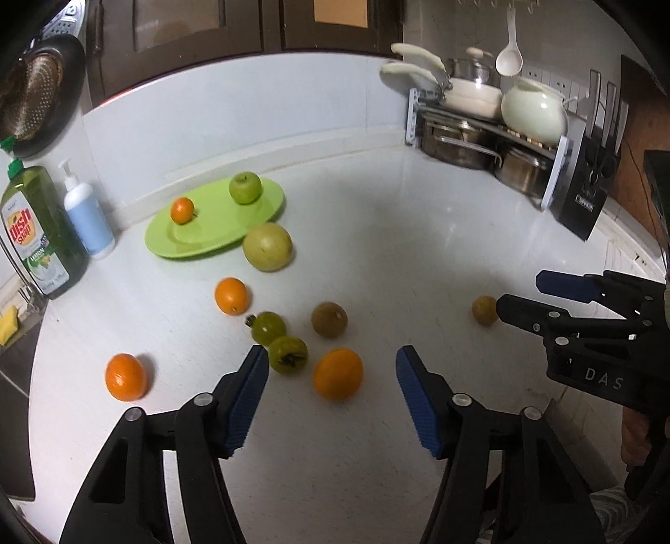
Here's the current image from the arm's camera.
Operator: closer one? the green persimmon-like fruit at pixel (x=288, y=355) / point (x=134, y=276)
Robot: Going with the green persimmon-like fruit at pixel (x=288, y=355).
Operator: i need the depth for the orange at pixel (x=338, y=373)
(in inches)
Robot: Roughly 6.2 in.
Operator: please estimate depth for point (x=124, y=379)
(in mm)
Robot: It's roughly 142 mm from the lens.
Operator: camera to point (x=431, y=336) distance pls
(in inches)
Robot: That's 8.1 in.
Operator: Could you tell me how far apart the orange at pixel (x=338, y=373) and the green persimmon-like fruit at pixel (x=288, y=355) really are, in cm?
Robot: Just about 3.7 cm.
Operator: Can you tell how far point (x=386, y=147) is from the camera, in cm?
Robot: The depth is 58.9 cm.
